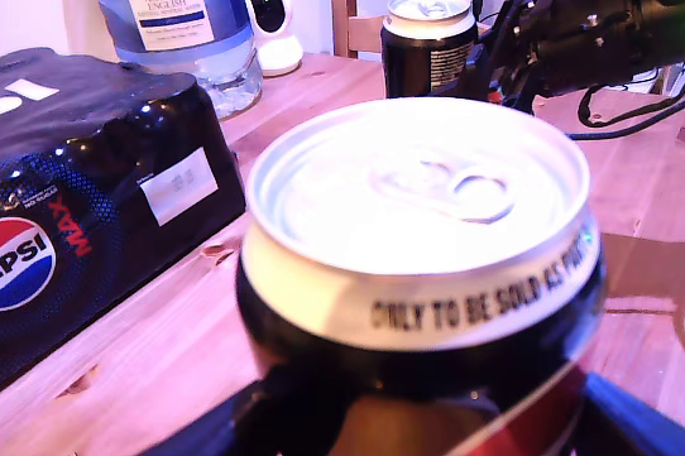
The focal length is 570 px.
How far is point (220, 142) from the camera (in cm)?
46.8
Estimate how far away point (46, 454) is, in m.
0.326
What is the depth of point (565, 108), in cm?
62.6
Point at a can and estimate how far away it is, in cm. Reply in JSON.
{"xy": [422, 281], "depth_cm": 7.8}
